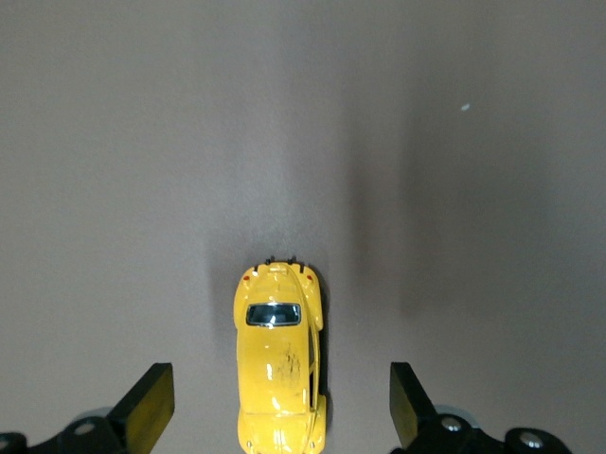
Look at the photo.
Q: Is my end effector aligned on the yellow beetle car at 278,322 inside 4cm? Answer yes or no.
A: Yes
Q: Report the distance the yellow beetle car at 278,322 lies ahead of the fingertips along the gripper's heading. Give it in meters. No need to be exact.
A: 0.01m
